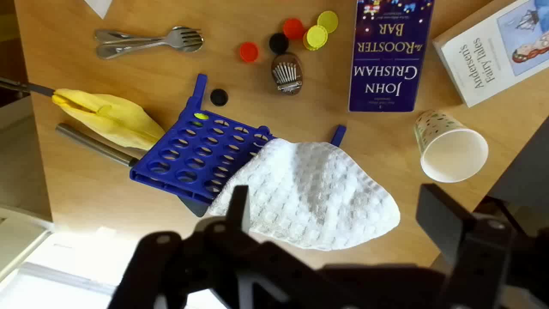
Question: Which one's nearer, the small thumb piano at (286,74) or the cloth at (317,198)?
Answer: The cloth is in front.

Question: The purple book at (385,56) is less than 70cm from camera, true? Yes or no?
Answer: yes

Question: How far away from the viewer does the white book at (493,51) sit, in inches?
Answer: Maybe 18in.

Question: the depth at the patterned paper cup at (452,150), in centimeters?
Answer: I'd estimate 50cm.

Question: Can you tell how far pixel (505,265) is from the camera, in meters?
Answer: The camera is 0.09m from pixel (505,265).

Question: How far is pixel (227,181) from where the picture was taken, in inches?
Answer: I'd estimate 16in.

